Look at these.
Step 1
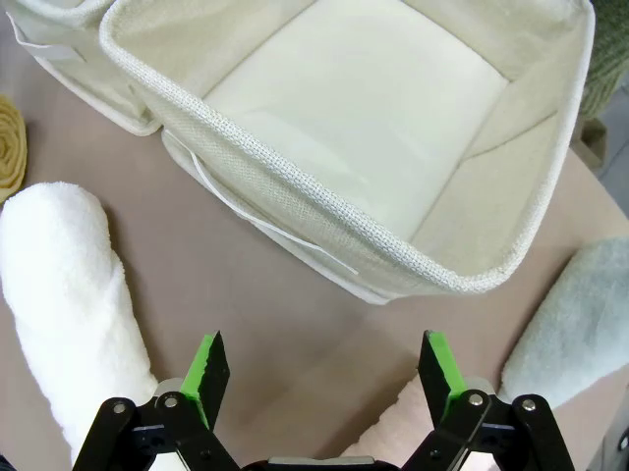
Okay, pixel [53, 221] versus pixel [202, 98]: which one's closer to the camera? Pixel [53, 221]
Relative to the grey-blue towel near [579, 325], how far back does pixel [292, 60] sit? 6.0 cm
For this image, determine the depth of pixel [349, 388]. 24.6 cm
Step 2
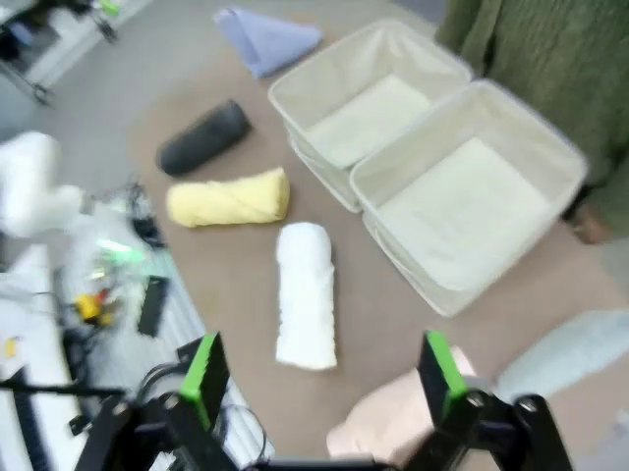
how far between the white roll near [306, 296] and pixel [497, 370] 30.6 cm
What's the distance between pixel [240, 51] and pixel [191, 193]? 35.6 cm
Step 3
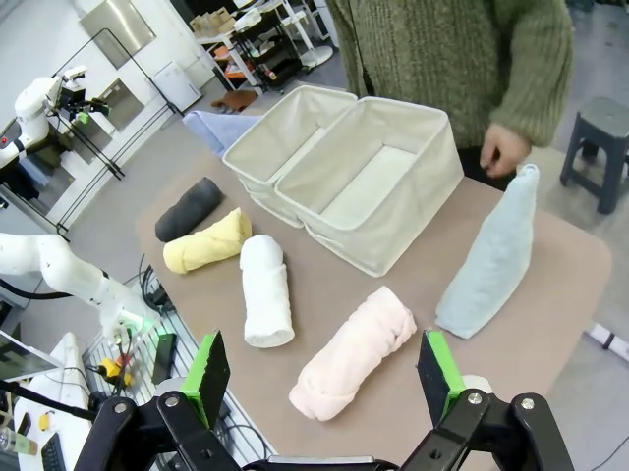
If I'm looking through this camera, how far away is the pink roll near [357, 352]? 47.5 cm
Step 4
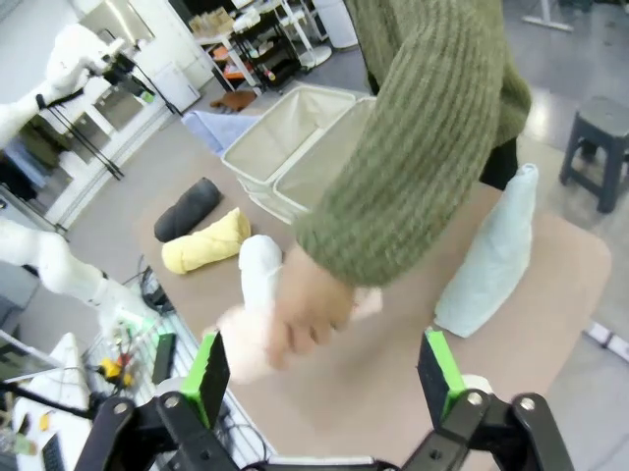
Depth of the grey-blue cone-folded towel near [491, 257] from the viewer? 42.5 cm
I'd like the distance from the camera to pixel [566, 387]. 102.7 cm
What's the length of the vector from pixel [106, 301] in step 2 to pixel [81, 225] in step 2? 21.7 cm
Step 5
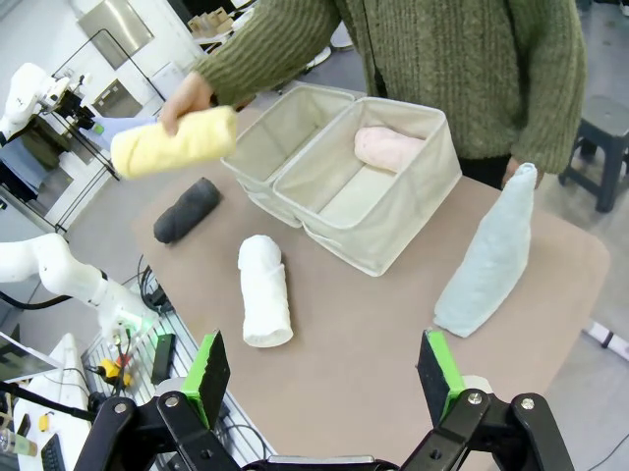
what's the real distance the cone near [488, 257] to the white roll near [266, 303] 35.7 cm
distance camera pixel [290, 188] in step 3 66.9 cm
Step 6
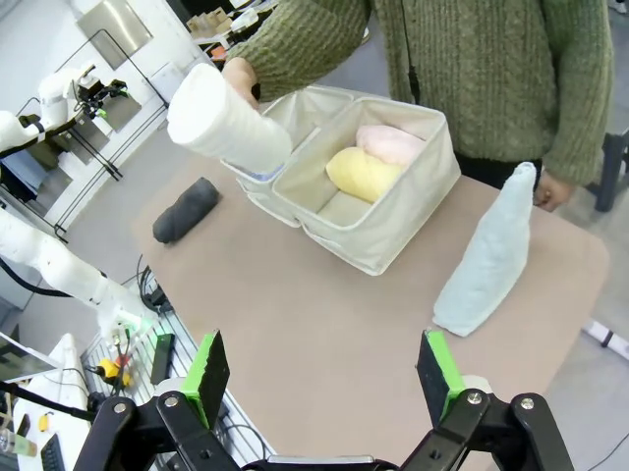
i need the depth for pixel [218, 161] 106.4 cm
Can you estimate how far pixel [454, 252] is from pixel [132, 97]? 441.1 cm
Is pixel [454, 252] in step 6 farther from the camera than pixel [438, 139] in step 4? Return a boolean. True
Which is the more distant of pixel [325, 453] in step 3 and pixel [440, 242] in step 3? Pixel [440, 242] in step 3
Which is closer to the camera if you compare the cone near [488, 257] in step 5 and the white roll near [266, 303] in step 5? The cone
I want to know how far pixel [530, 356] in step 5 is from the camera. 43.0 cm
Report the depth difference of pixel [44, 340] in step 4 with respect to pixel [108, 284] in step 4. 190.0 cm
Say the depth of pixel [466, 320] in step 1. 26.6 cm
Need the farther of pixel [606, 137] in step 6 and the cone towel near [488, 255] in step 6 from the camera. Pixel [606, 137] in step 6
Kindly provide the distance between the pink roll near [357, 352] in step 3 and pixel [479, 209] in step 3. 34.0 cm
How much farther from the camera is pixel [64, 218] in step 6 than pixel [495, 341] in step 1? 350.4 cm
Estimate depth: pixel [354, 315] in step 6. 59.1 cm
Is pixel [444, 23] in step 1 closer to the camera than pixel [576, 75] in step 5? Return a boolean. True
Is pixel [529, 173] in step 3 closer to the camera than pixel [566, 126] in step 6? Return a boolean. True
